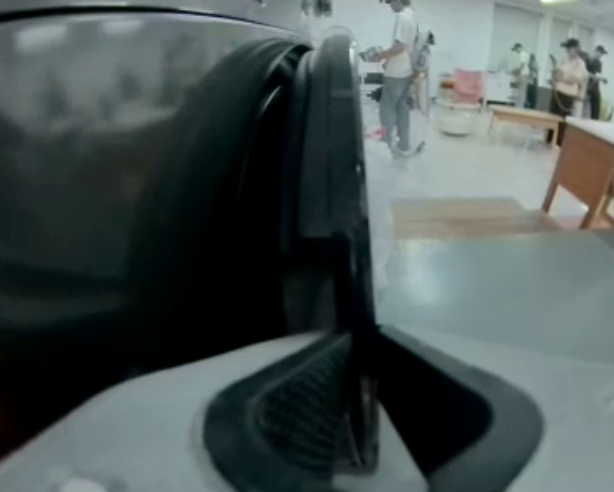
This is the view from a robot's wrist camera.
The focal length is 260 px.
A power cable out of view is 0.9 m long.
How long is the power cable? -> 0.9 m
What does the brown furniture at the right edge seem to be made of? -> It seems to be made of wood.
How far apart, point to point, are the spot seen at (332,158) and the point at (556,78)? I need it in centimeters. Number only. -> 398
Could you estimate how far the point at (163,12) is from the camera? I need it in centimeters. Number only. -> 6
How far is the point at (556,78) from where the picture was taken? I need it in centimeters. Number only. -> 187
If I'm looking through this camera, how far away is the spot seen at (332,158)? I need it in centimeters. Number only. -> 11
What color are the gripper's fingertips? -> The gripper's fingertips are black.
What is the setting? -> It is a bright indoor room with tables and several people in the background.
